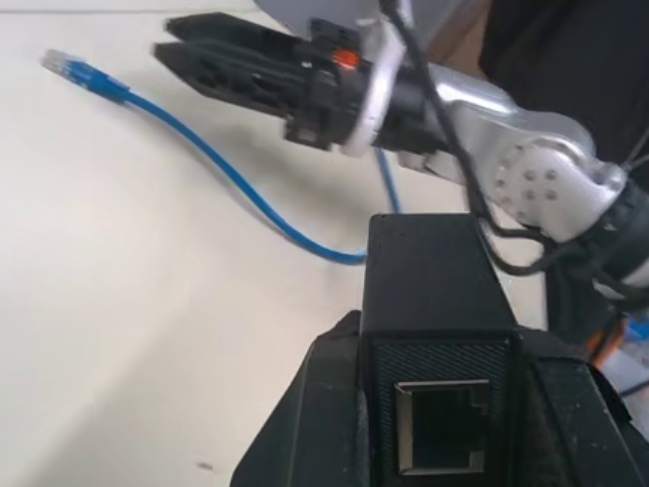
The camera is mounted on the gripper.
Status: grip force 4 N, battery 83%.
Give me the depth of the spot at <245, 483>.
63 mm

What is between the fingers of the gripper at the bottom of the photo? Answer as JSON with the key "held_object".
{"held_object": "black box-shaped block with a square opening"}

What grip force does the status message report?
The status message reports a grip force of 4 N.

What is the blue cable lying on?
The blue cable is lying on a white surface.

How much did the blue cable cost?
I can't tell from the photo how much the blue cable cost.

